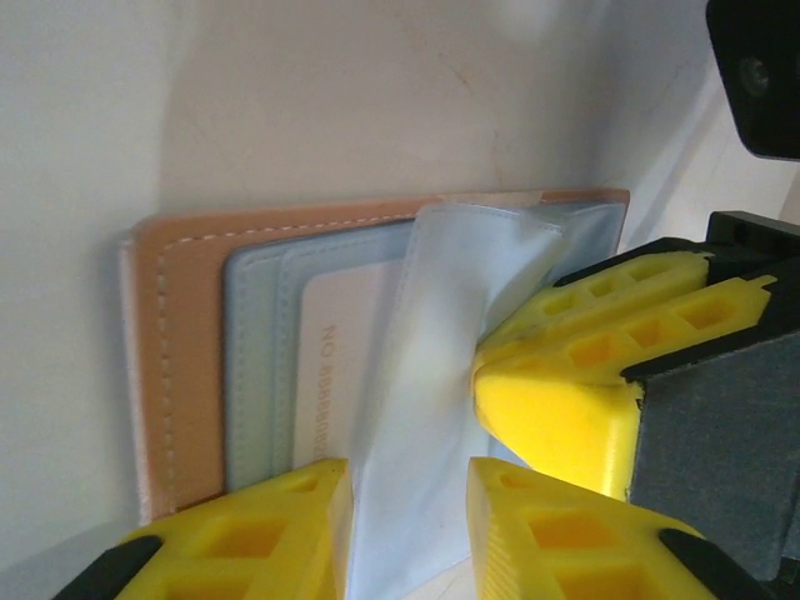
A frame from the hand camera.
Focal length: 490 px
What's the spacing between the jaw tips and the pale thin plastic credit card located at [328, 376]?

About 0.026 meters.

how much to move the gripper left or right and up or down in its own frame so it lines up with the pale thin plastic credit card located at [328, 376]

0.015 meters to the left / 0.020 meters up.

